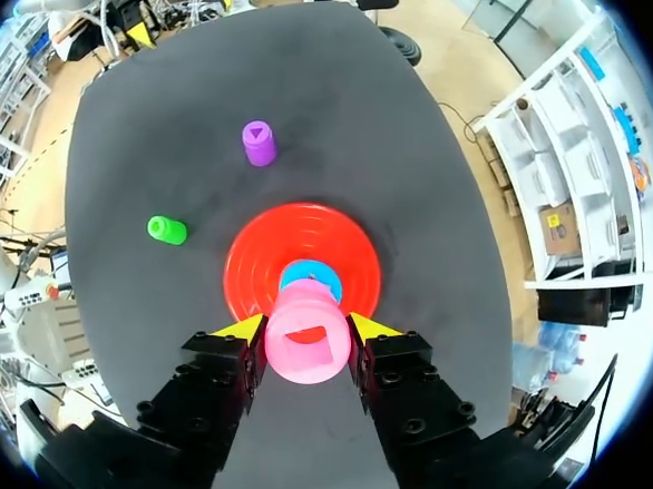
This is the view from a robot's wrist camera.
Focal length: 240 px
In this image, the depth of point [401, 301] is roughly 10.7 inches.
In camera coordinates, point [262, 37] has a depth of 11.2 inches.
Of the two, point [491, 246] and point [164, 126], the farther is point [491, 246].
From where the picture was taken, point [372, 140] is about 11.2 inches away.
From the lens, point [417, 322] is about 10.7 inches away.
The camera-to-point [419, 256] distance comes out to 11.0 inches.
